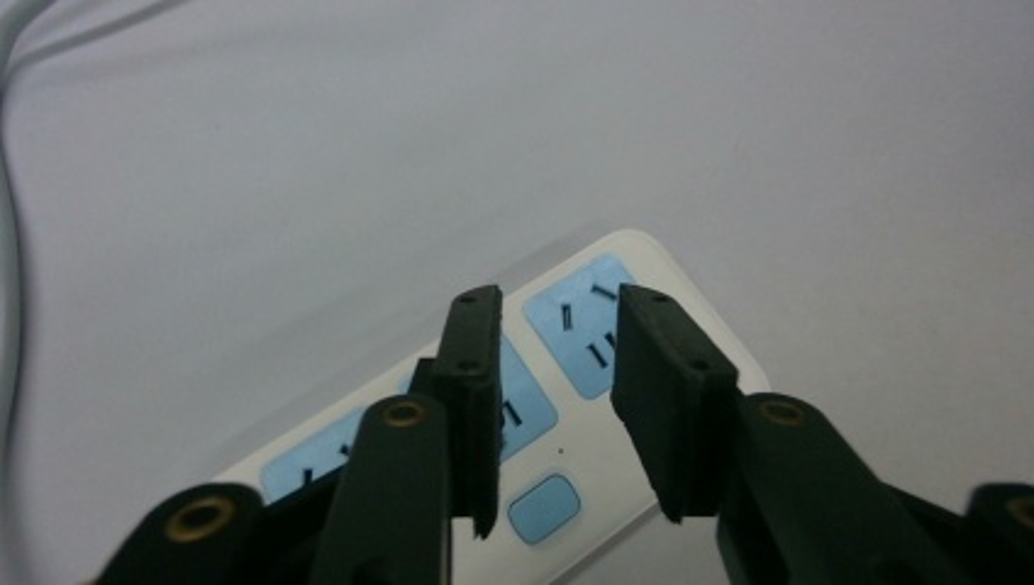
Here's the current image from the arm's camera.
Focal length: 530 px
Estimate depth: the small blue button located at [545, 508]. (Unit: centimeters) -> 13.9 cm
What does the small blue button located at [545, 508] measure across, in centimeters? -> 1.2 cm
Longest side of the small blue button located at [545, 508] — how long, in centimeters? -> 1.8 cm
